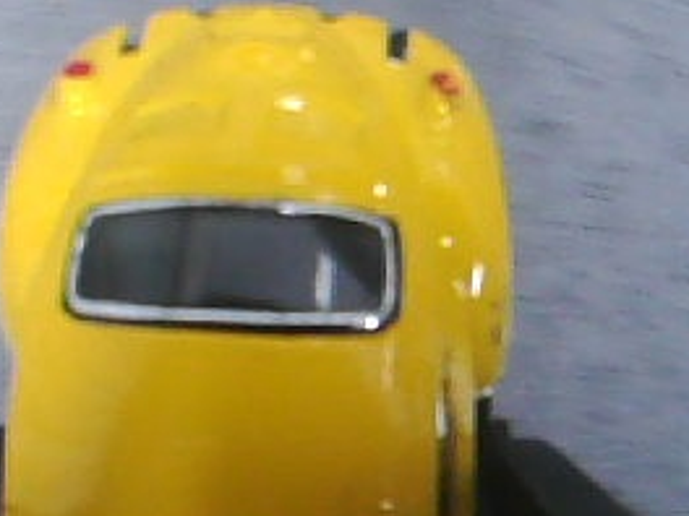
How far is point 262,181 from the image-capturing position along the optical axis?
0.10 meters

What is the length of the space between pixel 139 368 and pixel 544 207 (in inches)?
7.03

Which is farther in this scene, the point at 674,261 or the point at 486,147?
the point at 674,261

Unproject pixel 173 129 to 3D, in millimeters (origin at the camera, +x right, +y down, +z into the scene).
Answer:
(-15, -11, 109)

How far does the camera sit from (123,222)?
0.343 feet

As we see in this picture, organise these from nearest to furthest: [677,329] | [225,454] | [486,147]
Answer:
[225,454] → [486,147] → [677,329]

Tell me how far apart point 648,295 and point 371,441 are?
17.2 cm

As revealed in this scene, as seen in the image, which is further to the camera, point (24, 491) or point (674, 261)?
point (674, 261)

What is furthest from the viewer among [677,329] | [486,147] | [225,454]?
[677,329]

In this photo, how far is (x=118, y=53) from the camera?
0.400 ft

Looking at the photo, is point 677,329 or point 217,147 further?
point 677,329

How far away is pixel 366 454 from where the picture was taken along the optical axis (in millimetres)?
100

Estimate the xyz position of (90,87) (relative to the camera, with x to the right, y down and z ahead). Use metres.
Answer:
(-0.024, -0.016, 0.120)

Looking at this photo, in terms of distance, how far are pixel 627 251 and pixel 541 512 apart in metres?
0.17

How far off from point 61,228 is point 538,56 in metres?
0.18

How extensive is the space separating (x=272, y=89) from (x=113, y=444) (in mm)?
34

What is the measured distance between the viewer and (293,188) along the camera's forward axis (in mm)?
105

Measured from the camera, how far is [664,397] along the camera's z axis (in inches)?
10.29

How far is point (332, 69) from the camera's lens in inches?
4.58

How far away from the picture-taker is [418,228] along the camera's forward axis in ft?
0.36

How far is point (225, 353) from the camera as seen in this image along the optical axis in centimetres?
10.0

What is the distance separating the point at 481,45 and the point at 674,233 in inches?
2.17

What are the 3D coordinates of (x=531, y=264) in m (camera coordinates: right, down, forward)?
(0.038, 0.001, 0.268)
